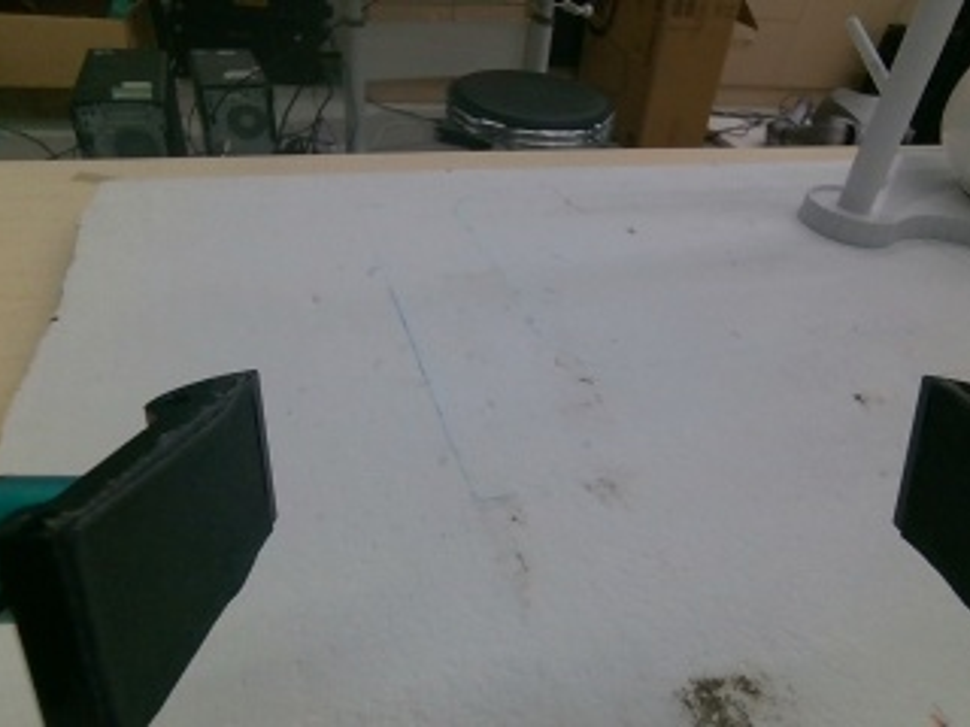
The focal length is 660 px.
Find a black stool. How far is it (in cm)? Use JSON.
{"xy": [519, 110], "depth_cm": 113.6}
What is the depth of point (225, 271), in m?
0.291
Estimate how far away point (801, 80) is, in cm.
297.9
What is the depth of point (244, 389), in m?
0.086
